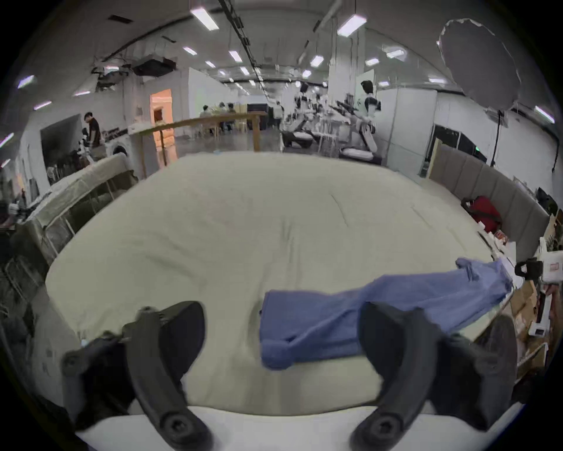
For pixel (153, 302) and pixel (164, 274), whose distance to the camera is larger?
Answer: pixel (164, 274)
How far back from pixel (249, 196) is pixel (152, 141) along the optical axis?
Answer: about 131.4 centimeters
Work out which of pixel (266, 310) and pixel (294, 116) is closer to the camera.
Answer: pixel (266, 310)
What distance separates pixel (223, 93) from the camera?
Answer: about 533.0 centimeters
Compute the norm of the vector from pixel (152, 141) to pixel (223, 93).
Answer: about 562.0 centimeters
